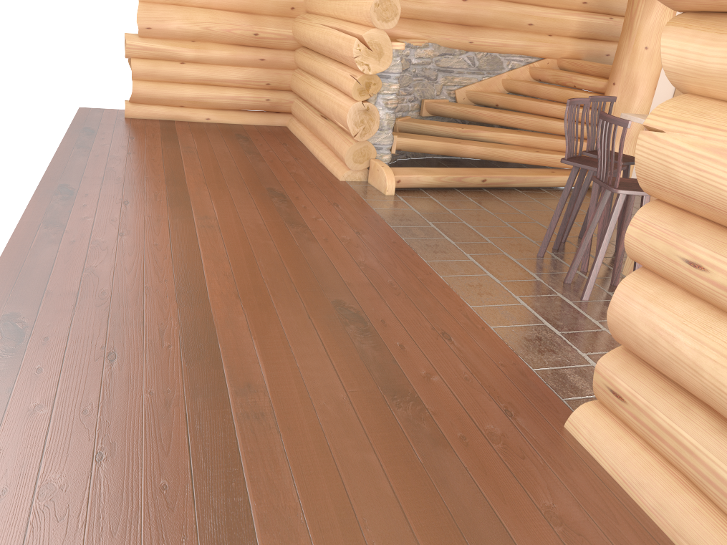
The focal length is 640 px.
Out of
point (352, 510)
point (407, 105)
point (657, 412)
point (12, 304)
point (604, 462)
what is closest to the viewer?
point (352, 510)

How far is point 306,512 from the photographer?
2.47 m

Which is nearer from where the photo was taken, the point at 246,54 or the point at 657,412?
the point at 657,412

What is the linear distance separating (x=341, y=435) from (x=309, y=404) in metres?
0.27

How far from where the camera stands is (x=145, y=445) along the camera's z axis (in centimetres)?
273

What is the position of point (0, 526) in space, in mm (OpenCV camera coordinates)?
(-1289, 900, 2258)

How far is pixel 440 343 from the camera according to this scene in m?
3.85

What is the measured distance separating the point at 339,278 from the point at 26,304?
2011mm

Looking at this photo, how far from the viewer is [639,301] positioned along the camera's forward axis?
278 cm

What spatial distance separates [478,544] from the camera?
2.41 m

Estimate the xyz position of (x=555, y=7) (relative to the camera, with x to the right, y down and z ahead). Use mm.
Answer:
(2537, -3502, 8389)

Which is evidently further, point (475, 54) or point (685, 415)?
point (475, 54)

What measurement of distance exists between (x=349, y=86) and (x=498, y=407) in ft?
14.8

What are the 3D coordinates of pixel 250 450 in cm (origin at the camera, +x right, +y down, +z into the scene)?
(-49, 78, 277)

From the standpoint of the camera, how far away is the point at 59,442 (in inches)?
106

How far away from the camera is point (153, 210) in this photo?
18.2 feet

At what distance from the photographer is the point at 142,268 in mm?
4397

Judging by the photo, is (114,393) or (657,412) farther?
(114,393)

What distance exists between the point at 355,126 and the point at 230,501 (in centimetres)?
499

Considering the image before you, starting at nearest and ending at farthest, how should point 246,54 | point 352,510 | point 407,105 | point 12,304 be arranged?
point 352,510 < point 12,304 < point 407,105 < point 246,54

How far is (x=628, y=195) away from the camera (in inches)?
184

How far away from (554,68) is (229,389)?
728 centimetres

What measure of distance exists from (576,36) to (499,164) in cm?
198
